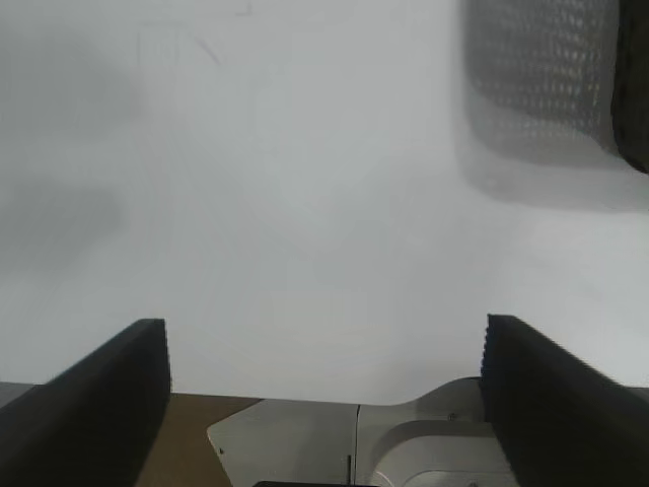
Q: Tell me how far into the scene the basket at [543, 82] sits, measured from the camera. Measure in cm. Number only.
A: 34.3
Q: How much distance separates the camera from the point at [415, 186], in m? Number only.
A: 0.344
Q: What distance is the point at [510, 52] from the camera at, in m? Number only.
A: 0.342
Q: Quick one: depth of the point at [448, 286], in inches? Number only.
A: 13.6
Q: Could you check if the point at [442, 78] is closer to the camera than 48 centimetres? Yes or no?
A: yes
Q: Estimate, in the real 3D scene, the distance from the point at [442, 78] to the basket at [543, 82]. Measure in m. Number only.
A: 0.066
